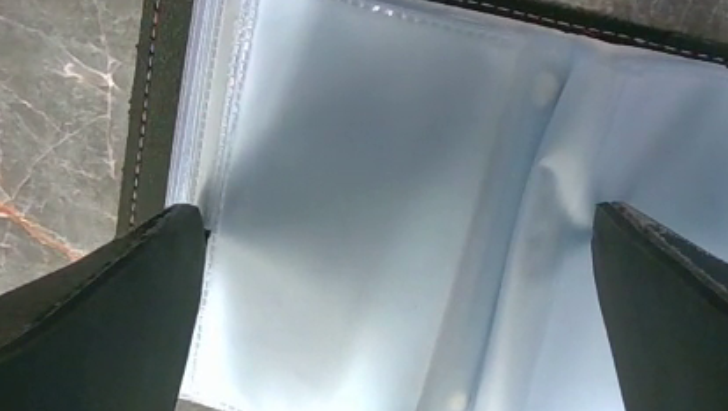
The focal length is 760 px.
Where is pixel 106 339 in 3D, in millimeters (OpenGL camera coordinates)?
(-34, -18, -105)

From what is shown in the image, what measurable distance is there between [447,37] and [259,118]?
1.63 inches

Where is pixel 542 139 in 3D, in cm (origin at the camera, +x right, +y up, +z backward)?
(3.5, 1.3, -14.5)

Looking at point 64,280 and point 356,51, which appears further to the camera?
point 356,51

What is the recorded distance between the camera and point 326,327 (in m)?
0.16

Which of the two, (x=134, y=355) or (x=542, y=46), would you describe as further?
(x=542, y=46)

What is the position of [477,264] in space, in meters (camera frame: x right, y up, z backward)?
(0.023, -0.012, -0.155)

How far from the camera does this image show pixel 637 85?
139 millimetres

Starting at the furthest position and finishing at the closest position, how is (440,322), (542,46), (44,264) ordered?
(44,264) → (440,322) → (542,46)

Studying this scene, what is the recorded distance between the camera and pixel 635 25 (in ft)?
0.46

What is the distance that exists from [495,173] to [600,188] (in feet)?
0.07

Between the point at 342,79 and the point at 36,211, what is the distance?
80 mm

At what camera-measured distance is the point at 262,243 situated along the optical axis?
6.35 inches

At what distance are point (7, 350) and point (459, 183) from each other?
8.9 centimetres

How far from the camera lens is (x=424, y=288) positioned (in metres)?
0.16

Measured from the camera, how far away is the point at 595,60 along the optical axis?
5.45 inches

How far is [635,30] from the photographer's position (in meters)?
0.14

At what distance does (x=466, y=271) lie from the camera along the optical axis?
0.15 metres

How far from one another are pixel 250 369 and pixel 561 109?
0.09 metres

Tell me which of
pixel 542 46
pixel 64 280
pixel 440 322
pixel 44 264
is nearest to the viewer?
pixel 64 280

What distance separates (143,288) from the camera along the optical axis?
11.7 cm

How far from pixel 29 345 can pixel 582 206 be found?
0.334ft

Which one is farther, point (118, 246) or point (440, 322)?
point (440, 322)
